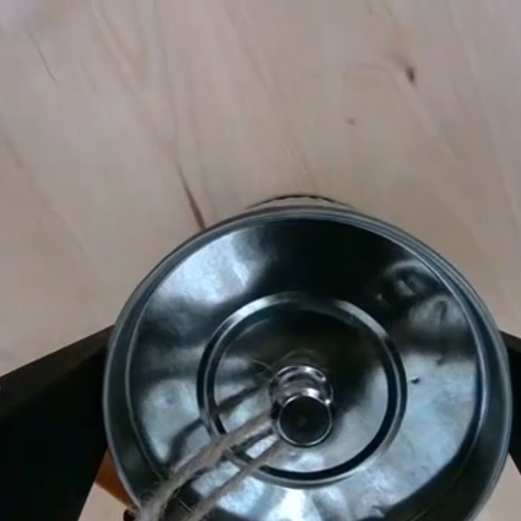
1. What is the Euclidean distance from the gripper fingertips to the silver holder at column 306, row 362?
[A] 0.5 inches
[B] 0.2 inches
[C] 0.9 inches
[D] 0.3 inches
C
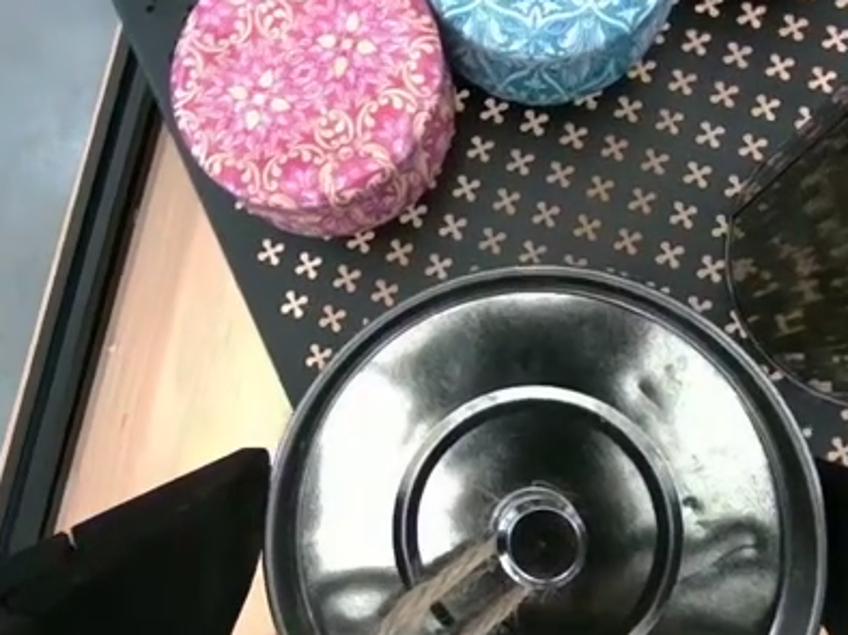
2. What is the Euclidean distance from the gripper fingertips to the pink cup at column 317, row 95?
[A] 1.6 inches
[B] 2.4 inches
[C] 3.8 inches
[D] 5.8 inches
C
